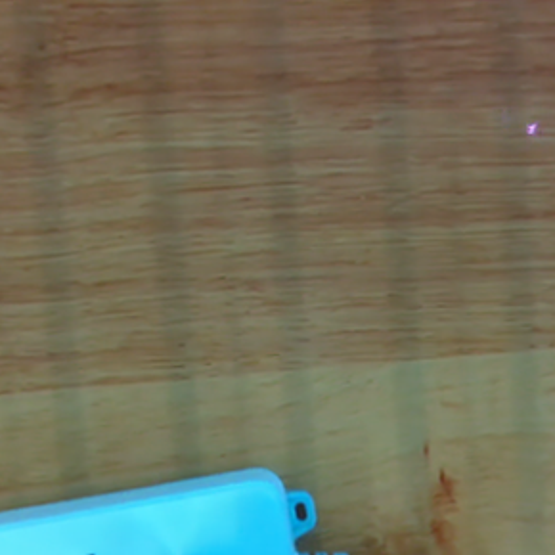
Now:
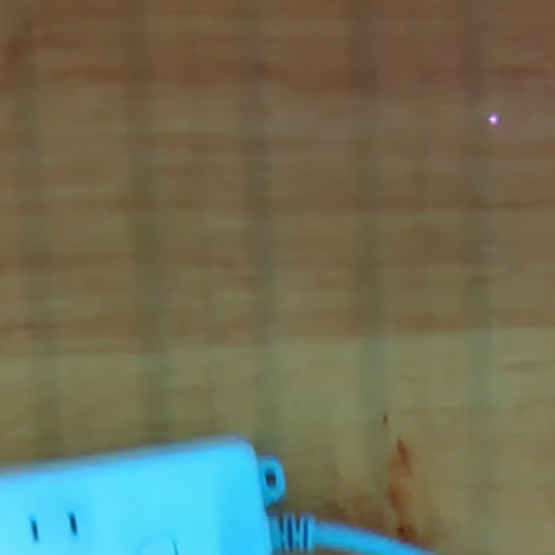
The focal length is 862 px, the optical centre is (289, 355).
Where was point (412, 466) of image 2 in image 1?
[457, 499]
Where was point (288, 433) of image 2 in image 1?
[321, 463]
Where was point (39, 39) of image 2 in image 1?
[54, 58]
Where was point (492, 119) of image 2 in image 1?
[531, 124]
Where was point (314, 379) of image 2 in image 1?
[349, 406]
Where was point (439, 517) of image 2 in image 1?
[486, 551]
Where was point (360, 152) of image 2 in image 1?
[392, 164]
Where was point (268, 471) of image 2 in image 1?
[298, 504]
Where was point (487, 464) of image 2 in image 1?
[536, 493]
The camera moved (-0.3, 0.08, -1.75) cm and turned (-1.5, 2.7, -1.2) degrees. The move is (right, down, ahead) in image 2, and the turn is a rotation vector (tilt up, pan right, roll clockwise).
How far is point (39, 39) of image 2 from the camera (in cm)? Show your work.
In image 1: (54, 58)
Lens distortion: small
Without the rotation = (54, 58) rotated by (1.5, -2.7, 1.2) degrees = (14, 23)
Parallax in x = 14 - 39 = -25 px
Pixels from centre = 14 - 289 = -275 px
Depth = (focal length * move right - pixels from centre * move ahead) / parallax = (862 * (-0.3) - (-275) * (-1.75)) / (-25) = (-258.6 - 481.25) / (-25) = -739.85 / (-25) = 29.6 cm
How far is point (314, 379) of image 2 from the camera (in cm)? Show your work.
In image 1: (349, 406)
Lens distortion: small
Without the rotation = (349, 406) rotated by (1.5, -2.7, 1.2) degrees = (307, 384)
Parallax in x = 307 - 314 = -7 px, too small to triangulate
Depth by eye: about 32.1 cm
